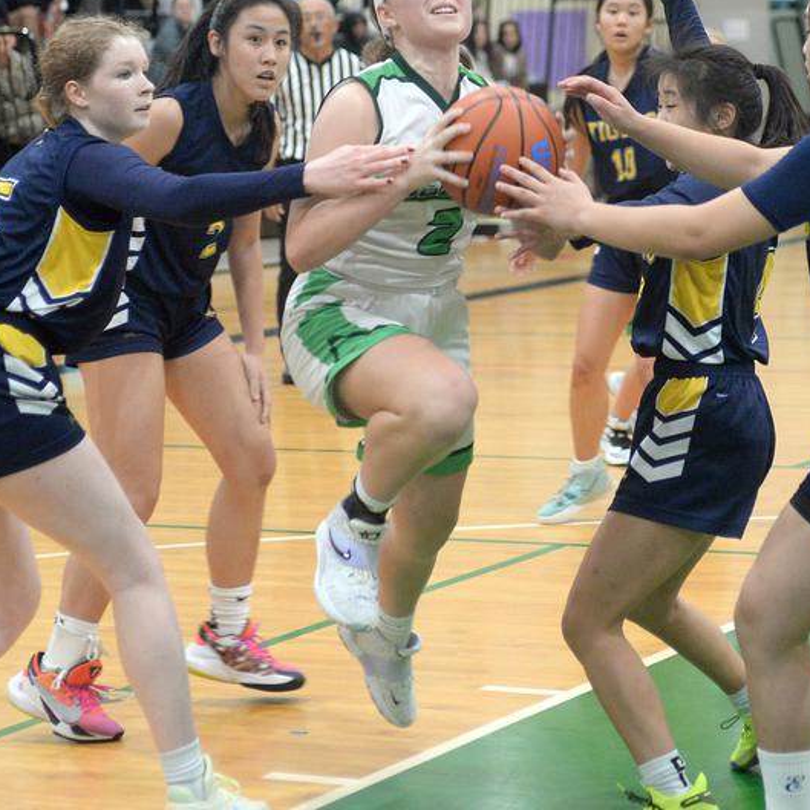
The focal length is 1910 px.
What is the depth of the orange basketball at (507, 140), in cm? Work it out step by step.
Edge pixels: (494, 84), (494, 213)
Physical size ≈ 25.1 cm
Size in the image = 213 − 84 = 129 px
Distance = focal length × physical size / size in the image = 1910 × 25.1 / 129 = 371.6 cm
